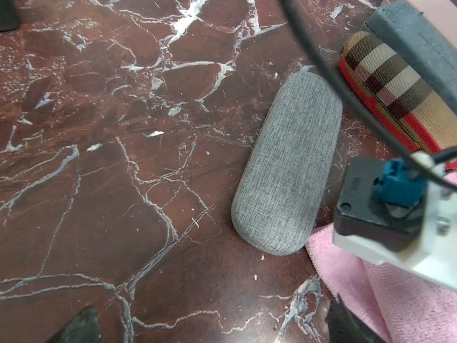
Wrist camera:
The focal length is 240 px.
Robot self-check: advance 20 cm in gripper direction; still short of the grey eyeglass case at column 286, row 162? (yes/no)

no

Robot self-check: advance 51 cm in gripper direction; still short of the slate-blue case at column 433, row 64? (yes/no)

no

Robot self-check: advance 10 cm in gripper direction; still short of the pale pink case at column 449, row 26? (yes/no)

yes

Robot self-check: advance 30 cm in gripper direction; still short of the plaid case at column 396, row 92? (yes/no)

no

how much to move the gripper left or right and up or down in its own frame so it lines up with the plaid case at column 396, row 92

17.8 cm right and 5.3 cm up

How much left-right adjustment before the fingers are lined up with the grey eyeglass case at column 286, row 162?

5.6 cm right

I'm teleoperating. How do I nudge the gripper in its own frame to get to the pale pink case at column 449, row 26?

29.0 cm right, 11.2 cm up and 27.7 cm forward

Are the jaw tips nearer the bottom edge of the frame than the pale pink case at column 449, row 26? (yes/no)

yes

